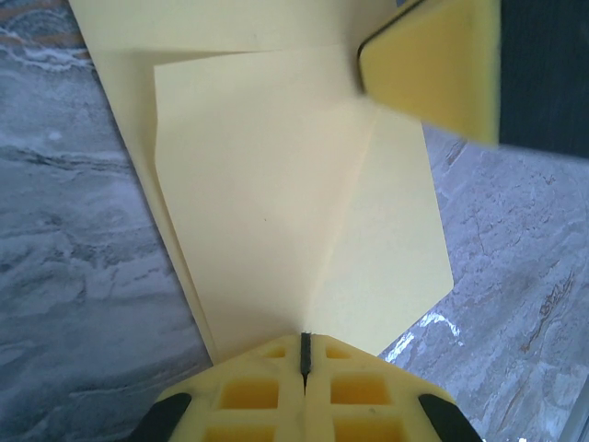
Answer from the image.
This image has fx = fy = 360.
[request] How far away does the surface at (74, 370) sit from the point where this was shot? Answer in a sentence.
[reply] By my estimate, the surface at (74, 370) is 6.6 centimeters from the camera.
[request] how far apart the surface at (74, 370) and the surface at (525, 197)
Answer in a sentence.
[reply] The distance of the surface at (74, 370) from the surface at (525, 197) is about 19.3 centimeters.
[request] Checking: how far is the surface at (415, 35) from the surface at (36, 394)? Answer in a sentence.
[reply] distance from the surface at (415, 35) to the surface at (36, 394) is roughly 10.5 centimeters
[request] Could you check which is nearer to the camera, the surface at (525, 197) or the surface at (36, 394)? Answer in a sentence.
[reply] Comparing the surface at (525, 197) and the surface at (36, 394), the smaller distance from the camera belongs to the surface at (36, 394).
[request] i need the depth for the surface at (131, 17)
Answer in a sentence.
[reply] The surface at (131, 17) is at a depth of 7.0 centimeters.
